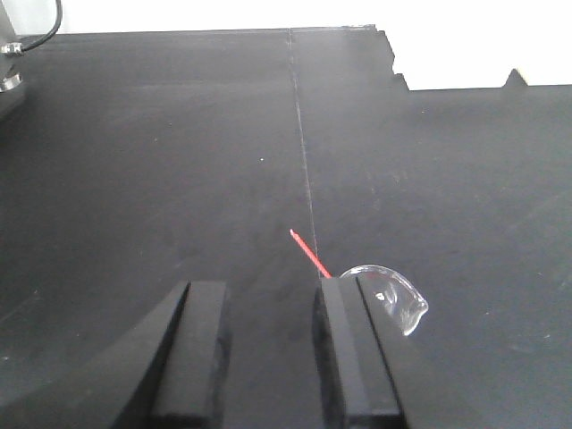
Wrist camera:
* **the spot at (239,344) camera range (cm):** 34.3
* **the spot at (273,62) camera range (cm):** 66.5
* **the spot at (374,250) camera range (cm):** 40.4
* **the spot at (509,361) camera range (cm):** 32.9
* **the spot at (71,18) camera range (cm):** 72.3
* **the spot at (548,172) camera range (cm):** 47.5
